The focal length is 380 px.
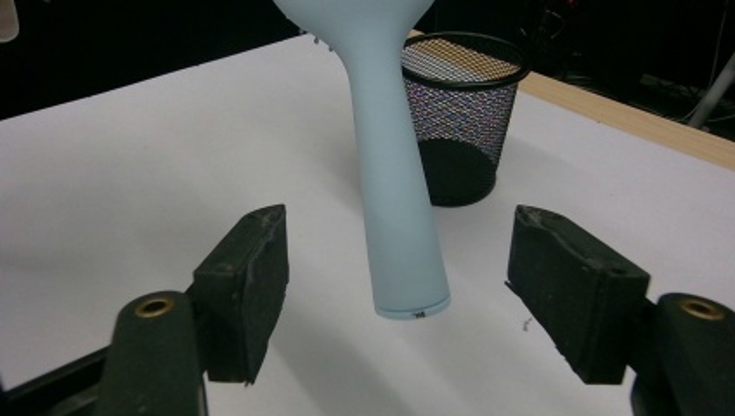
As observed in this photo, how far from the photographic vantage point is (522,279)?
0.093 m

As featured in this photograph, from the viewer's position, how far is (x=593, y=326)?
6.9 cm

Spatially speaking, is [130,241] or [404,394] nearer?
[404,394]

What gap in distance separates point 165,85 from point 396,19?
404mm

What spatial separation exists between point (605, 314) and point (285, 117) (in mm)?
358

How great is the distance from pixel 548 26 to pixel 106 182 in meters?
1.994

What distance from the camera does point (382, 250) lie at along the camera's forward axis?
14.4 cm

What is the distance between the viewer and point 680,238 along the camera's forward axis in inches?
9.83

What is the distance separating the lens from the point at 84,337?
0.692 feet

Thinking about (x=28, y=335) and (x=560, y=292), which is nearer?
(x=560, y=292)

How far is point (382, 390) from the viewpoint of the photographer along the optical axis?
0.186 metres

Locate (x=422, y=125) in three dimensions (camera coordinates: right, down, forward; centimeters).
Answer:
(3.6, -5.3, 24.3)

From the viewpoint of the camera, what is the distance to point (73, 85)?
0.590 m

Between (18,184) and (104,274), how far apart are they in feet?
0.508

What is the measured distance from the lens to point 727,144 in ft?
1.185

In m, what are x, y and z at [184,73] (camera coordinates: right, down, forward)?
(-0.228, -0.168, 0.470)

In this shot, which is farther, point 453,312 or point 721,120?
point 721,120
